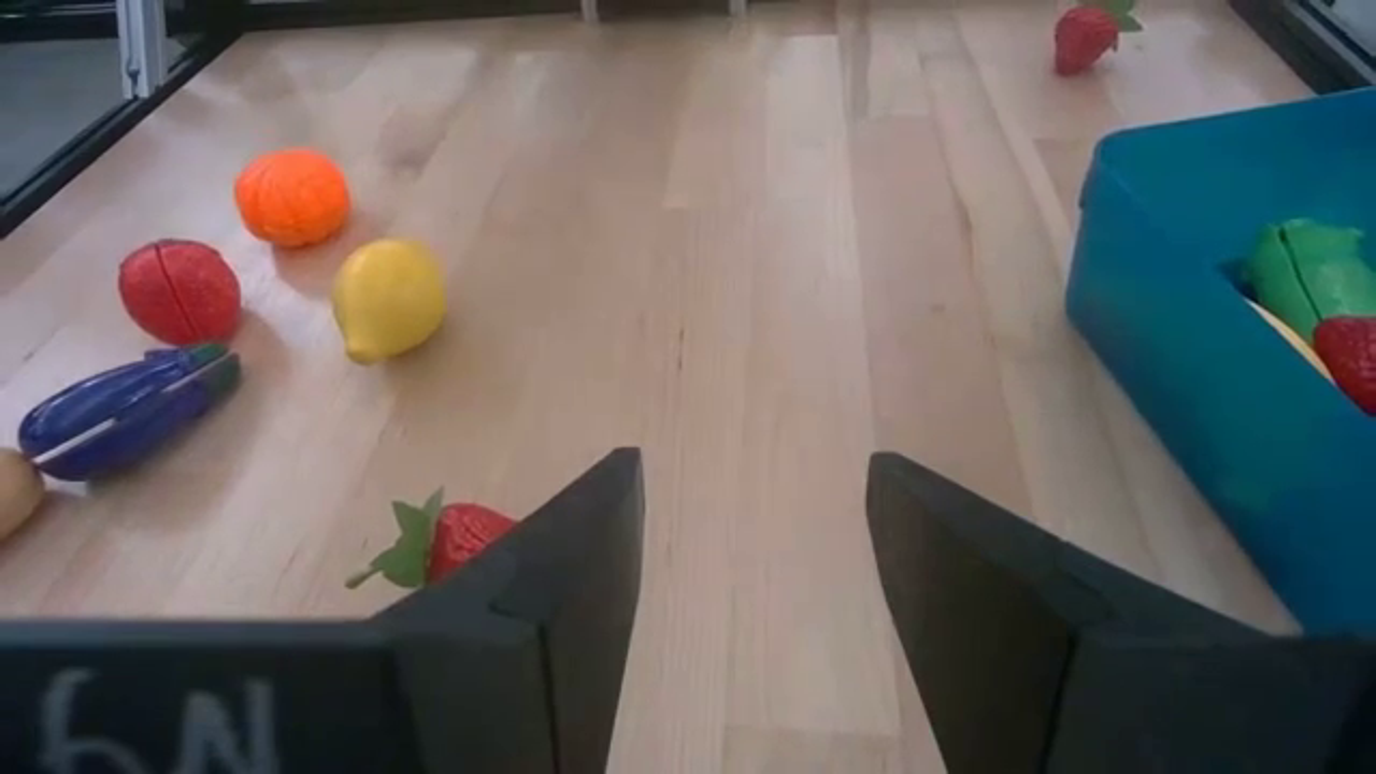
the lemon at (390, 280) vs the red strawberry at (1344, 334) farther: The lemon
